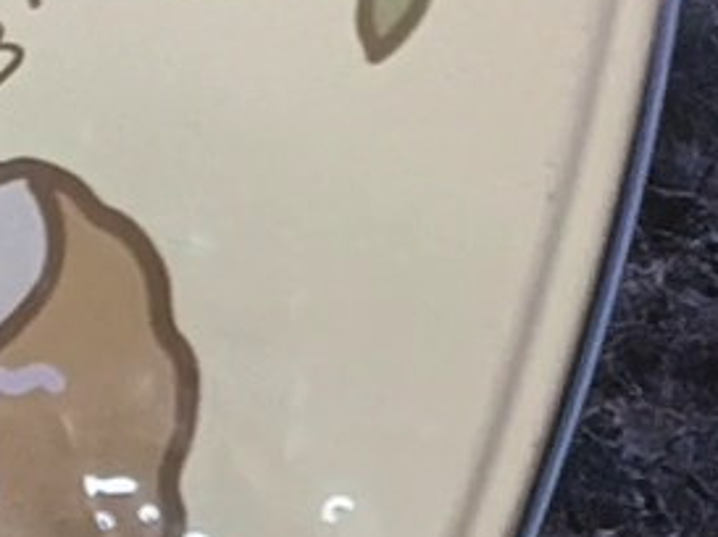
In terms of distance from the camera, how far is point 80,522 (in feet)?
0.205

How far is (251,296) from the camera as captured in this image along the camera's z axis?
0.206 ft

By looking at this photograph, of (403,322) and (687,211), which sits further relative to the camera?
(687,211)

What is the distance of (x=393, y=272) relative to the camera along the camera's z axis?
0.062 metres

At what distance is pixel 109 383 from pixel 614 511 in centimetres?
8.4

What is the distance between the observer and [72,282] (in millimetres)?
65

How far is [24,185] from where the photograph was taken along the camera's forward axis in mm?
66

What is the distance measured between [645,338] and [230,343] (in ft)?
0.255

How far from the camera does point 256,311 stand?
0.063 metres

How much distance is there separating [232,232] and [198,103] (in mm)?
10

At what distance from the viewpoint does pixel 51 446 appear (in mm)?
64

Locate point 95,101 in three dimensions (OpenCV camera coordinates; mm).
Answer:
(-20, -13, 66)

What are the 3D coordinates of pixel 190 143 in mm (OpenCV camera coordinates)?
(-12, -9, 65)

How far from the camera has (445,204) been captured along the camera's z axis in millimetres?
63

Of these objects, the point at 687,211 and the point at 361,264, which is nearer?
the point at 361,264

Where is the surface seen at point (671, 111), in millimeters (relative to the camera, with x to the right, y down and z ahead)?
(45, -23, 124)

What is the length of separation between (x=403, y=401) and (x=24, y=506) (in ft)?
0.098

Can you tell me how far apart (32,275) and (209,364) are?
0.016m

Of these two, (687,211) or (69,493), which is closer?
(69,493)

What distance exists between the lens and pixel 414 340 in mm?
62

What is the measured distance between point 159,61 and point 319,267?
2.0 cm
